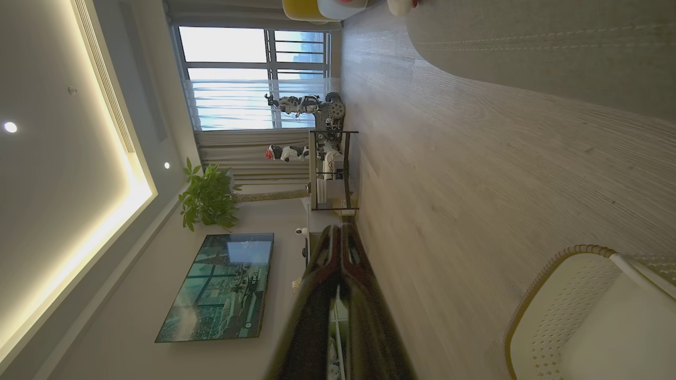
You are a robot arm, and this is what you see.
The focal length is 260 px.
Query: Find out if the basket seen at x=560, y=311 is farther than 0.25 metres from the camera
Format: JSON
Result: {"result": true}
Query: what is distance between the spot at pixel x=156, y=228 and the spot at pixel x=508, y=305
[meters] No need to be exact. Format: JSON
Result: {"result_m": 3.7}
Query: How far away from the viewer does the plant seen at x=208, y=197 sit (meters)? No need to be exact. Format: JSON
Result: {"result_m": 3.4}
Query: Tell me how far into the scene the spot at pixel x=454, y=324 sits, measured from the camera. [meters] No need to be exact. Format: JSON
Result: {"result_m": 0.9}
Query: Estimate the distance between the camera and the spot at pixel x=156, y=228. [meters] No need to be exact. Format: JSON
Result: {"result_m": 3.2}
